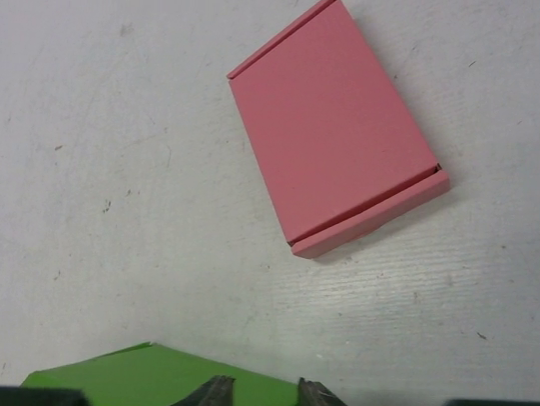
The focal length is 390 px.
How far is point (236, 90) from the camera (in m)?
0.23
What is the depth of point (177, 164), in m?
0.28
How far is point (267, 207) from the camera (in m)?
0.23
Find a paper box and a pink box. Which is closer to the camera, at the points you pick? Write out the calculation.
Paper box: at (149, 390), depth ≈ 17.3 cm
Pink box: at (332, 130), depth ≈ 19.4 cm
Depths: 17.3 < 19.4
Answer: paper box
